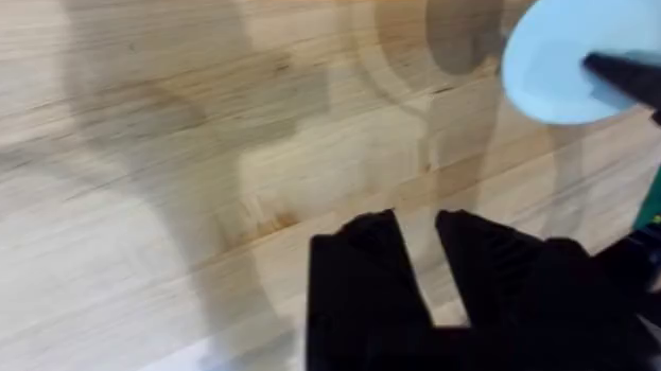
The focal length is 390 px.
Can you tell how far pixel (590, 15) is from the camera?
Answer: 25.7 centimeters
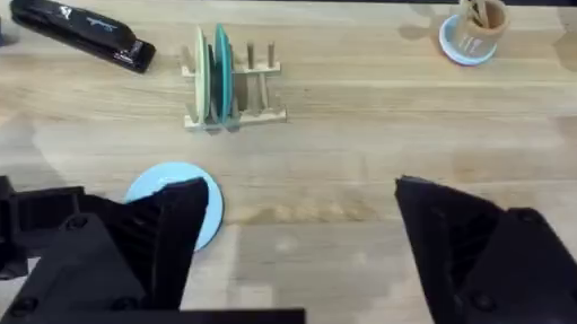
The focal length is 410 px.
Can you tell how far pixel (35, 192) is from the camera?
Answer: 33.3 centimeters
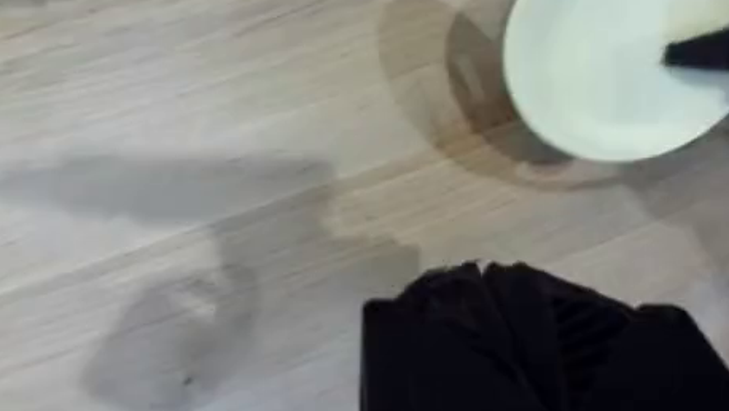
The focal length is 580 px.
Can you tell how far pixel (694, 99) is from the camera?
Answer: 33.6 centimeters
